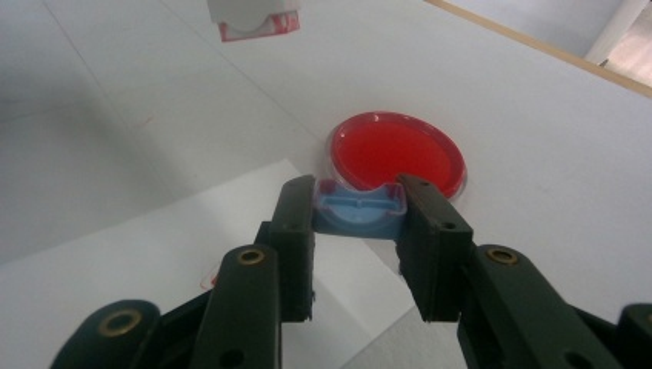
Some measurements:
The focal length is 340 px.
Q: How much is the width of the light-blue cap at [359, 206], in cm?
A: ~1.1 cm
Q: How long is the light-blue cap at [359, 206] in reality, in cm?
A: ~2.2 cm
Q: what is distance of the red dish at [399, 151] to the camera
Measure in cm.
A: ~19.1 cm
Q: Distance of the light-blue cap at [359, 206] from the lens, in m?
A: ~0.080 m
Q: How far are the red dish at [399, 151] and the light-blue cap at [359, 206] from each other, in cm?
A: ~11.8 cm
